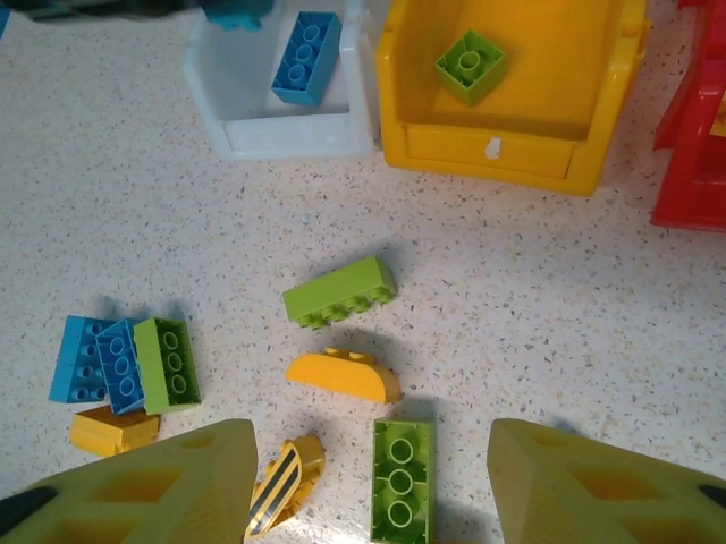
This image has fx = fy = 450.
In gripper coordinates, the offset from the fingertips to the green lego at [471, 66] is 7 cm to the right, 7 cm up and 24 cm forward.
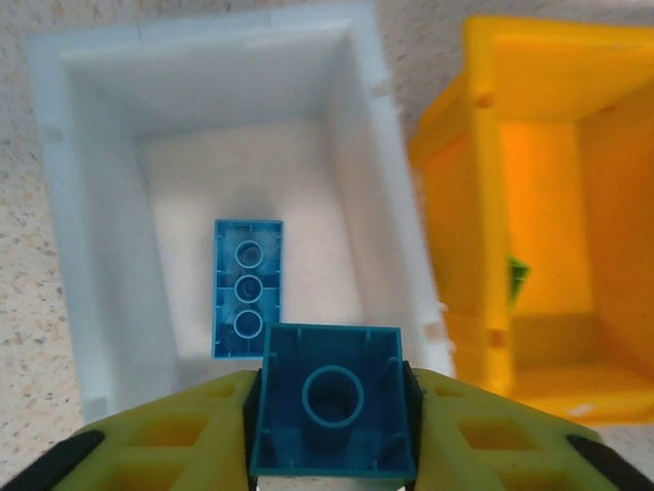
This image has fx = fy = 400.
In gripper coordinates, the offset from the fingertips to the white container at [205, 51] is 5 cm to the left, 7 cm up and 10 cm forward.
